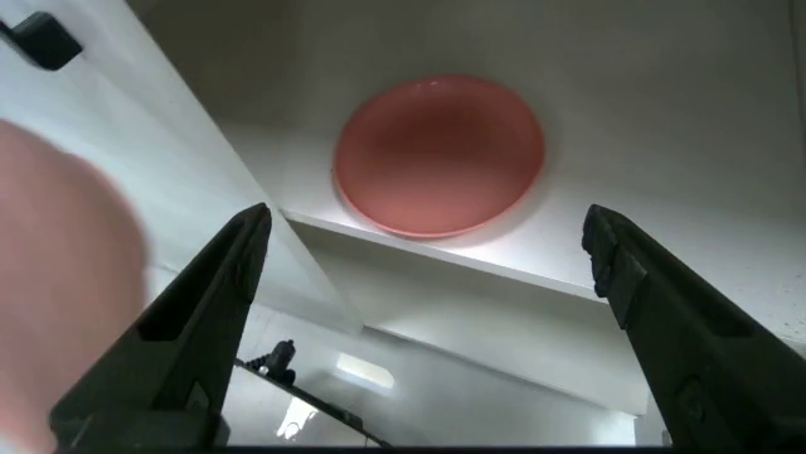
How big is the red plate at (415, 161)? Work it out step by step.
True span ≈ 16.2 cm
Edge pixels: (335, 179), (542, 135)
Apparent span = √((542 − 335)² + (179 − 135)²) = 212 px
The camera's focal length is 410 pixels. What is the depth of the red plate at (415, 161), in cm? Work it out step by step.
Depth = focal length × true span / apparent span = 410 × 16.2 / 212 = 31.3 cm
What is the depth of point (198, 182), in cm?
30.1
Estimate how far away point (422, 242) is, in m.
0.299
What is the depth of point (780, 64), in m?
0.301
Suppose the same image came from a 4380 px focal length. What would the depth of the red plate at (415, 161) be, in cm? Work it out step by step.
Depth = focal length × true span / apparent span = 4380 × 16.2 / 212 = 334.7 cm
